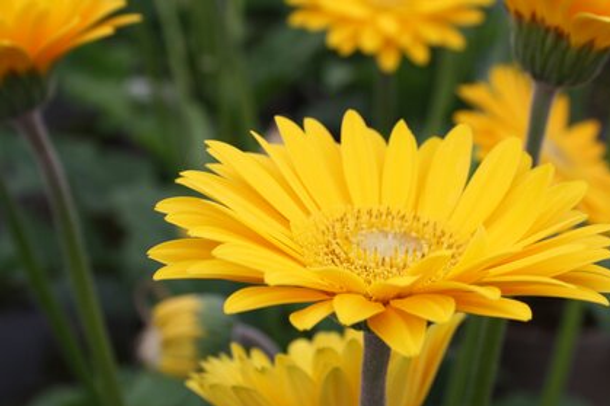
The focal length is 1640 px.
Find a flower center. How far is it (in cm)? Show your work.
Pixel: (371, 240)
Endpoints: (297, 240), (460, 245)
Apparent span = sqrt((460 - 297)**2 + (245 - 240)**2) = 163 px
Real span ~ 3.6 cm
Depth = focal length * real span / apparent span = 1640 * 3.6 / 163 = 36.2 cm
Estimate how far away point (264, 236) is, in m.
0.33
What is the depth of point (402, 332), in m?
0.31
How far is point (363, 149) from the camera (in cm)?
36.2
